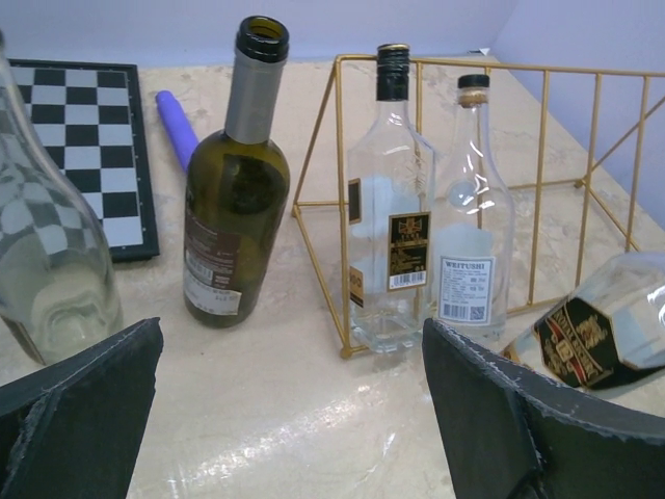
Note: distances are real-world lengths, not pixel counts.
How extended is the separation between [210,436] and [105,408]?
306 millimetres

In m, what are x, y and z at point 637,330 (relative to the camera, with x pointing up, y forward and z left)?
(-0.048, 0.272, -0.183)

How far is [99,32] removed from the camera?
59.1cm

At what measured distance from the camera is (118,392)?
0.110m

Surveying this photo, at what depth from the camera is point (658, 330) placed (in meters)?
0.265

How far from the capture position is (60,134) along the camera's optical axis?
493mm

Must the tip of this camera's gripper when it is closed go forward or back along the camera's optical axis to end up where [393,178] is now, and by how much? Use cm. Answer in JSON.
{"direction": "forward", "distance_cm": 24.0}

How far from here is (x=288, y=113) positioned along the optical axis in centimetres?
65.8

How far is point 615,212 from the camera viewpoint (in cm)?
73.8

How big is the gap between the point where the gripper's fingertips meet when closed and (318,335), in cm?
32.1

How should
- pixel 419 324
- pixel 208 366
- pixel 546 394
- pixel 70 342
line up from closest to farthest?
pixel 546 394 → pixel 70 342 → pixel 208 366 → pixel 419 324

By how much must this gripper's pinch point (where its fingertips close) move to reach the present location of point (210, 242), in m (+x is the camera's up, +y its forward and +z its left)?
(0.030, 0.174, 0.075)

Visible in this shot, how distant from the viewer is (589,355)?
0.296 meters

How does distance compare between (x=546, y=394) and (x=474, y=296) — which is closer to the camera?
(x=546, y=394)

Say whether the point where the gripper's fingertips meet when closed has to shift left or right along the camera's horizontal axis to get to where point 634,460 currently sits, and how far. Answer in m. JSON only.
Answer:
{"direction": "right", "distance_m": 0.050}

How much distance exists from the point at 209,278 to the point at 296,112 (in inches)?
15.15

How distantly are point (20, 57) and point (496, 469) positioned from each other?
2.357 ft

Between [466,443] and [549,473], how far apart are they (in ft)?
0.125

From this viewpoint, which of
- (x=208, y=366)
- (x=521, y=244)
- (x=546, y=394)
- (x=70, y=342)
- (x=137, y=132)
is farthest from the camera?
(x=521, y=244)

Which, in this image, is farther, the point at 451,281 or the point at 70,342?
the point at 451,281

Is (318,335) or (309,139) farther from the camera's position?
(309,139)

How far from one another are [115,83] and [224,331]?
36.6 centimetres

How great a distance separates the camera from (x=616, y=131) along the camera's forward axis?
80.1 cm

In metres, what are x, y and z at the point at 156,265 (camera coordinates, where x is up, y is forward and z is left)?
(-0.017, 0.455, 0.183)

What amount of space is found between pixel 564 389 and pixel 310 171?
532 millimetres

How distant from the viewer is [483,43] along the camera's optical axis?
955 millimetres

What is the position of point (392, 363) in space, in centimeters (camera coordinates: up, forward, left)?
(-11.9, 46.6, -6.2)
